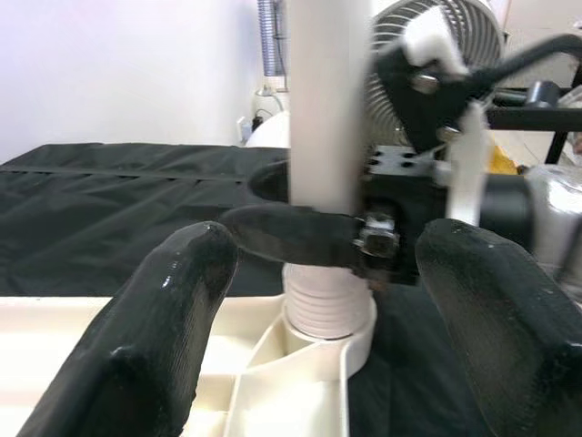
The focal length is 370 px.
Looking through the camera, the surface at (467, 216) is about 14.3 cm away.
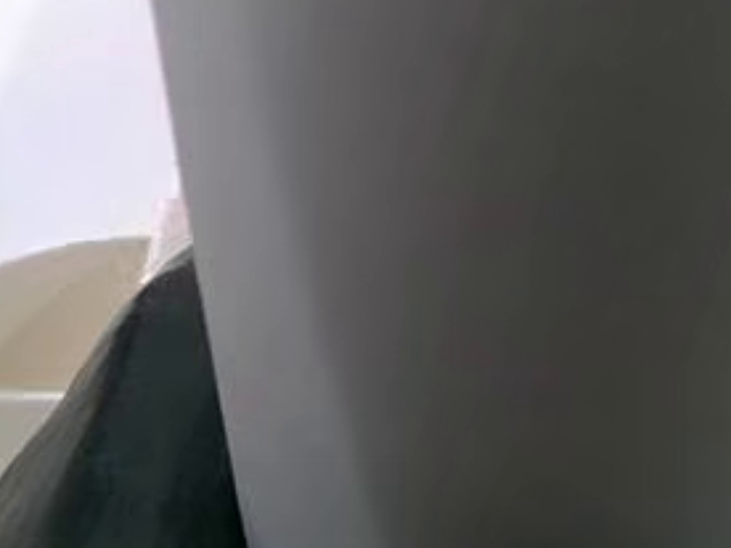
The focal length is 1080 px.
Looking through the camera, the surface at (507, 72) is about 4.7 cm away.
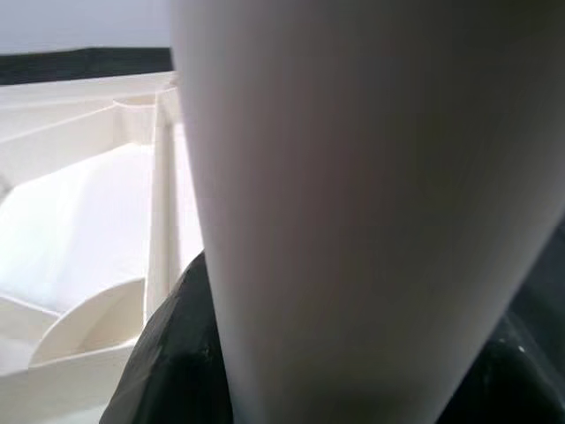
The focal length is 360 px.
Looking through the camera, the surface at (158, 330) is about 6.1 cm away.
